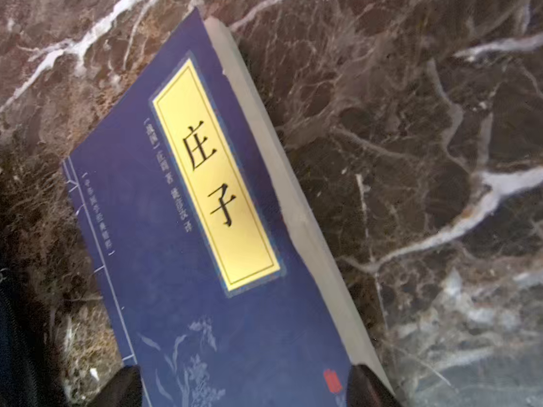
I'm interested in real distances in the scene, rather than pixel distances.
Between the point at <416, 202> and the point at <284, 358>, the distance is 7.7 cm.
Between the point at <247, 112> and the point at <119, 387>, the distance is 9.6 cm.
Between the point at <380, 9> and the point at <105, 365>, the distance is 23.0 cm.
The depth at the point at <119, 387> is 7.9 cm.
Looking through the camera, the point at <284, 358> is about 13.2 cm away.
